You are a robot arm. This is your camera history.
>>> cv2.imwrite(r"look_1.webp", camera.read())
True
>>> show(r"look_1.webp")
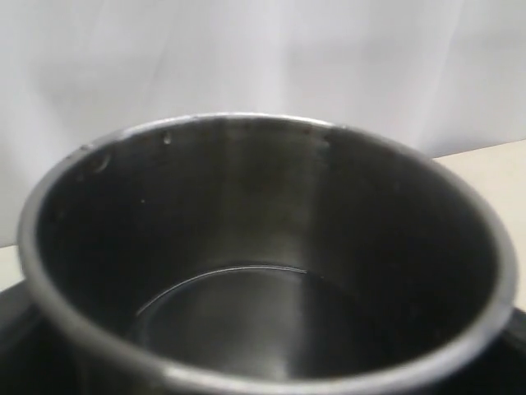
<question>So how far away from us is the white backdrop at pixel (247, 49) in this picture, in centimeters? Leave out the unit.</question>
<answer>29.9</answer>
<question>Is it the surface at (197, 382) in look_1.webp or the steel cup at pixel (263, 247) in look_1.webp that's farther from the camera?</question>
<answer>steel cup at pixel (263, 247) in look_1.webp</answer>
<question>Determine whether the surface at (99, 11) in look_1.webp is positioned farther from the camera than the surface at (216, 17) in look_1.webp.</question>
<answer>Nope.</answer>
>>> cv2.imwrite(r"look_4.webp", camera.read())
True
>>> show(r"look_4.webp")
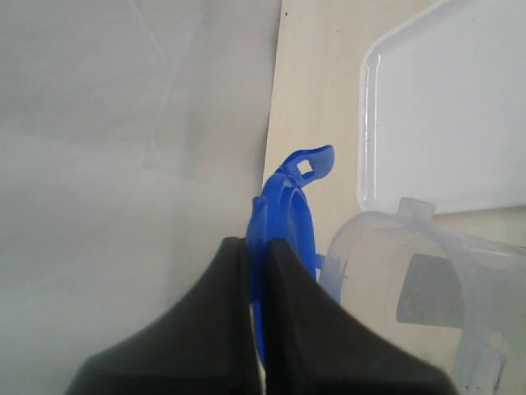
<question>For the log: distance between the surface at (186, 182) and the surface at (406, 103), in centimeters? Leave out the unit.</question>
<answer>32.8</answer>
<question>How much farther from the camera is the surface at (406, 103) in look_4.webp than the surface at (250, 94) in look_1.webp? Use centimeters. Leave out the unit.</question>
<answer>7.2</answer>
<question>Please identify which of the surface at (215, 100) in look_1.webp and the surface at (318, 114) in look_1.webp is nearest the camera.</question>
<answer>surface at (215, 100) in look_1.webp</answer>
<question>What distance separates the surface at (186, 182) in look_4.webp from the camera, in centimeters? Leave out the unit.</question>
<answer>59.1</answer>
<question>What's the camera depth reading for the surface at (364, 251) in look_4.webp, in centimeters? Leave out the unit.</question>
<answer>40.3</answer>
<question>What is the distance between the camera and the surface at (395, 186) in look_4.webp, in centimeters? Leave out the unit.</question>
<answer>38.4</answer>
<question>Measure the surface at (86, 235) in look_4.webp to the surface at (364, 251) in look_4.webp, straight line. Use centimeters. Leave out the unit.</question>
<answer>34.8</answer>
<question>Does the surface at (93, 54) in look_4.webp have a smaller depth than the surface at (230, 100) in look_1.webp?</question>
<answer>Nope.</answer>
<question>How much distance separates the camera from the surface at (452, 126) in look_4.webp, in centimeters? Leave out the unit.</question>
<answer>34.0</answer>
